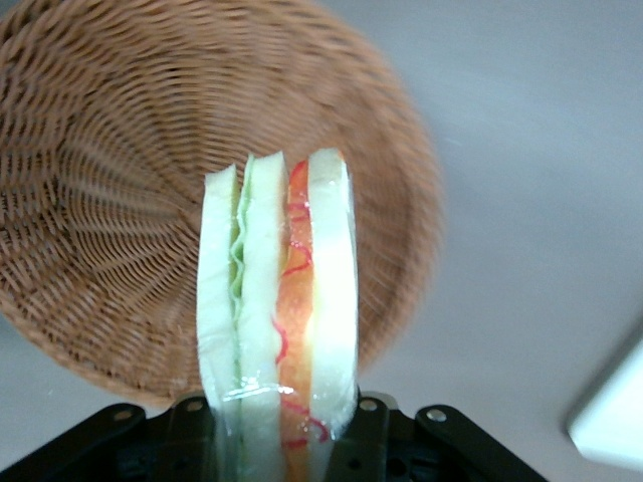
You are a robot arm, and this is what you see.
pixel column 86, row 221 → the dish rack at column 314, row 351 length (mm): Not in the image.
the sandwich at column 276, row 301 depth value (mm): 109
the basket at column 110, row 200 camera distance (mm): 268
